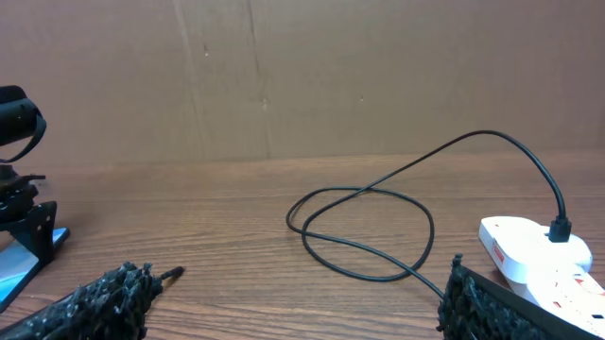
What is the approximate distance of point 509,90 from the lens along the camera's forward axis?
54.8 cm

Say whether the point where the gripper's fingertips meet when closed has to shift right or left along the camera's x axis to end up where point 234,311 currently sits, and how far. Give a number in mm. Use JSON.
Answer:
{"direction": "left", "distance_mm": 66}

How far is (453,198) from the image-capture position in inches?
17.94

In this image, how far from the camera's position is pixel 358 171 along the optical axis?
56.5cm

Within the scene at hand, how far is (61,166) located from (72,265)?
1.515 ft

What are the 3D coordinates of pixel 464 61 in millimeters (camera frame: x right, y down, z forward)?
(292, -190, 539)

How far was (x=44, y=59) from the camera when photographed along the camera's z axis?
0.644m

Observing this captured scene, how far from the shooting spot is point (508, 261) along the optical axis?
0.280 m

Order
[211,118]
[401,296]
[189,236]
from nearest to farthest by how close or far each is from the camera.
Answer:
[401,296] < [189,236] < [211,118]

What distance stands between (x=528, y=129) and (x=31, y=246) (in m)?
0.807

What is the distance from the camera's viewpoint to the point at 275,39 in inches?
22.34

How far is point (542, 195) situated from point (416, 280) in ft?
0.877

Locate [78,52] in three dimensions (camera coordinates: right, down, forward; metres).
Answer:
(-0.456, -0.241, 0.628)

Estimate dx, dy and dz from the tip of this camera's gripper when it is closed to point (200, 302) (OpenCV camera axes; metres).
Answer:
(-0.105, 0.108, 0.231)

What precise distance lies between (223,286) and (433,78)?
492 millimetres

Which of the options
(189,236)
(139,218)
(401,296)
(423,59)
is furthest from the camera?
(423,59)

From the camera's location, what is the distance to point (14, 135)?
0.377m

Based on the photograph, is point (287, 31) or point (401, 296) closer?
point (401, 296)

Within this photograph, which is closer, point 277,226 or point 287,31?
point 277,226

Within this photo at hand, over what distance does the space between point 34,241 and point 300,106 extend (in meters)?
0.459

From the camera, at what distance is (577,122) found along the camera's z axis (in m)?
0.553

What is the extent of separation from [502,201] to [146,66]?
2.227 feet

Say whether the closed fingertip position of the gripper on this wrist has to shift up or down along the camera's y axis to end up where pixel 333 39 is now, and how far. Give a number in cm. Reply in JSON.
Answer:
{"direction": "up", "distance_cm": 27.0}

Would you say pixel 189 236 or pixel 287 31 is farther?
pixel 287 31

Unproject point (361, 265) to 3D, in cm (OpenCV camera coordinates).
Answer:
(7.1, 11.1, 35.2)

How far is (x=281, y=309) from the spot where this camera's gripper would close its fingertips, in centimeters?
24.0

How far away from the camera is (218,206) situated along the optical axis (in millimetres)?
501
